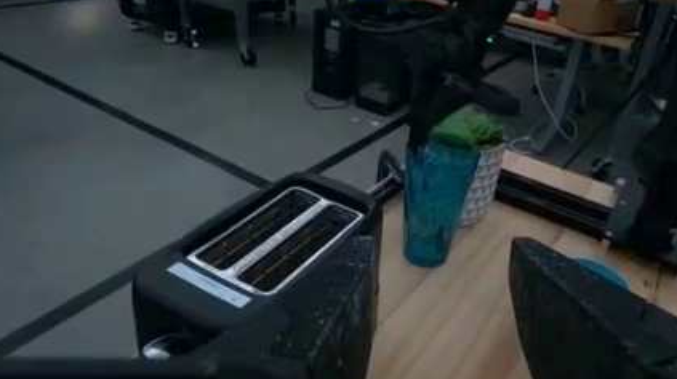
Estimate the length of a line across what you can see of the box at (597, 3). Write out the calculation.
True size ≈ 36.8 cm
Edge pixels: (560, 3), (636, 3)
Apparent size = 636 - 560 = 76 px
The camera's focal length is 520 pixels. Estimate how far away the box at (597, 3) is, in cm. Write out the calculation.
Distance = focal length × true size / apparent size = 520 × 36.8 / 76 = 251.8 cm
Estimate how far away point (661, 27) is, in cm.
252.8
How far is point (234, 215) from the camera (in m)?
0.463
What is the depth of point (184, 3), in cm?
364.0
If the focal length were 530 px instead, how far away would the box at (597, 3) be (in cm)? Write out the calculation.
Distance = focal length × true size / apparent size = 530 × 36.8 / 76 = 256.6 cm
